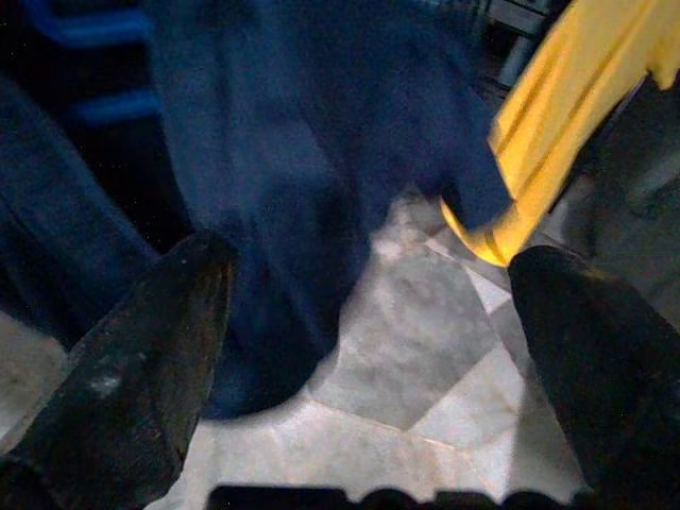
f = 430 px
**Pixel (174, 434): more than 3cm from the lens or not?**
Yes

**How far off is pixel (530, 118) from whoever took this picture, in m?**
0.648m

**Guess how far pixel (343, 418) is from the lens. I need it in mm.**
759mm

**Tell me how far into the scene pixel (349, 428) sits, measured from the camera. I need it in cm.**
74.8cm

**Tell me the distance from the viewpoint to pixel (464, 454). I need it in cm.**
75.9cm

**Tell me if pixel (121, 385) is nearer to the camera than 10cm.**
Yes

